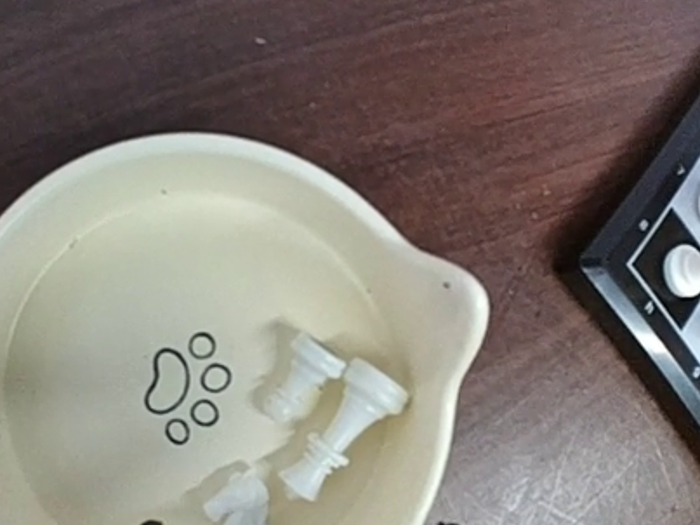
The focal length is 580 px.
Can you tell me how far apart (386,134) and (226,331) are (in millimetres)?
82

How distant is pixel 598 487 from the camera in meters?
0.183

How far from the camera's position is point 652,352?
0.584ft

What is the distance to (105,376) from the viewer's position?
147mm

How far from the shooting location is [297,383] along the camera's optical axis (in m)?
0.151

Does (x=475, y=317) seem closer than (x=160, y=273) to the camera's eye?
Yes

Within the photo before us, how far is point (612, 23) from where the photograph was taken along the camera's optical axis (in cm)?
22.1

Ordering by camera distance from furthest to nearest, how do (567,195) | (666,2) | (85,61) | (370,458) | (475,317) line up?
(666,2)
(567,195)
(85,61)
(370,458)
(475,317)

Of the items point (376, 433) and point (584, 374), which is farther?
point (584, 374)

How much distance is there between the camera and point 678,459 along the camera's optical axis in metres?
0.191

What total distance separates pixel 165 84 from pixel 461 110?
3.93 inches

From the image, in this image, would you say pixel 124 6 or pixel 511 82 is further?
pixel 511 82

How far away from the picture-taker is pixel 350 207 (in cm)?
14.0

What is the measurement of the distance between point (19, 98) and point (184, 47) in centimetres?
5.8

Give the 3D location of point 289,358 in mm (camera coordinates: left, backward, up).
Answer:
(16, -158, -26)

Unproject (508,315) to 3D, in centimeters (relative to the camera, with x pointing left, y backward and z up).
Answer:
(-5.2, -18.6, -1.7)

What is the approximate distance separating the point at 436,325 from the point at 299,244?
0.163 ft

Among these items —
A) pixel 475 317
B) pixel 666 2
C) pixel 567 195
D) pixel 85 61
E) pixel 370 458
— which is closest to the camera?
pixel 475 317

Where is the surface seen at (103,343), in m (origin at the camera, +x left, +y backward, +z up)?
(0.067, -0.148, -0.022)

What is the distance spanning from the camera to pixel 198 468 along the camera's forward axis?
0.148m

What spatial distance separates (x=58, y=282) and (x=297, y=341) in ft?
0.223

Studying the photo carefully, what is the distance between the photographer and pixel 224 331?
6.13 inches
